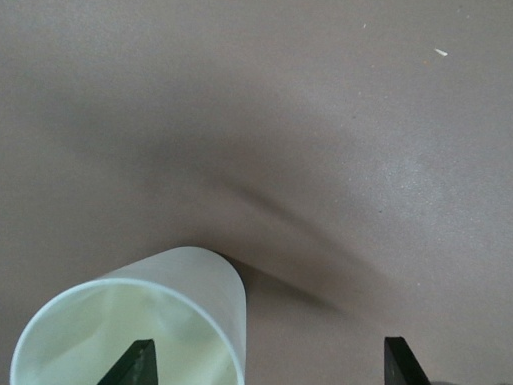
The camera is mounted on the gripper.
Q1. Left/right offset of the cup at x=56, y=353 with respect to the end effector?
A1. 0.077 m left.

